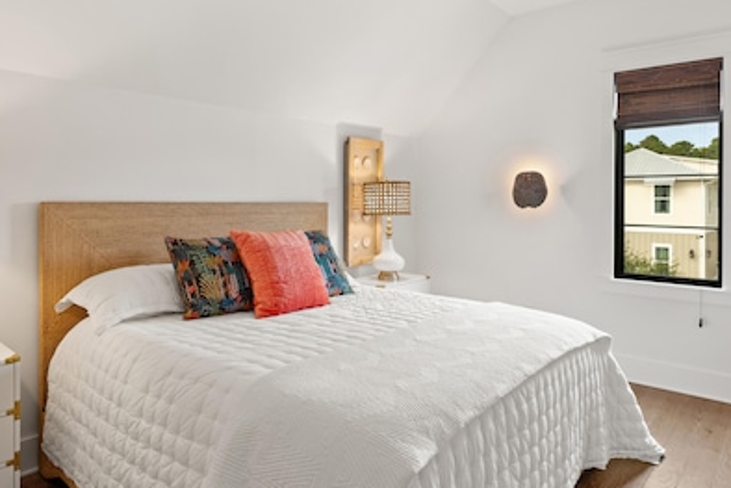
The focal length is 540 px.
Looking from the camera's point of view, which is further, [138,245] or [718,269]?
[718,269]

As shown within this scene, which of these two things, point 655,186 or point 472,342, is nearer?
point 472,342

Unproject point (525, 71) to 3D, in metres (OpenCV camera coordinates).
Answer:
(1.24, -1.34, 4.15)

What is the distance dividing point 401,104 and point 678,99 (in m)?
1.94

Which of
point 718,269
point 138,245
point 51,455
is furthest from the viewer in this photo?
point 718,269

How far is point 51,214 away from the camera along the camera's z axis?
2.49m

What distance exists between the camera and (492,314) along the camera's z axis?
2522 mm

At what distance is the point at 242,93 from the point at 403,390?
2.35 metres

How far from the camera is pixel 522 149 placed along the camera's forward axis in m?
4.22

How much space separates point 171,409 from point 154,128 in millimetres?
1774

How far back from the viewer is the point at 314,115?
3882mm

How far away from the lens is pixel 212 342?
6.75 feet

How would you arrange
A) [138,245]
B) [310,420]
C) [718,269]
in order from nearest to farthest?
[310,420], [138,245], [718,269]

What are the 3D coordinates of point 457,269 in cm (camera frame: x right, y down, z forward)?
(78, 21, 466)

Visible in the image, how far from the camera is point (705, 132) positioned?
3.54 metres

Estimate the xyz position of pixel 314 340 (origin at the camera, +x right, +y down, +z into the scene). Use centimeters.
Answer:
(-20, 37, 210)

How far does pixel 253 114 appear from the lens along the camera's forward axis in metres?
3.48

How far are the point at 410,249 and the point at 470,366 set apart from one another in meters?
3.11

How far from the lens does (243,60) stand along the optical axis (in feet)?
10.1

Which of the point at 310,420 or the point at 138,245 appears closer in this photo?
the point at 310,420

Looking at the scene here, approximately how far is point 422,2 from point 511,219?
5.92ft

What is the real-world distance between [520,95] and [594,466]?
2.76m

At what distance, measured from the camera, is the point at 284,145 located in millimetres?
3730
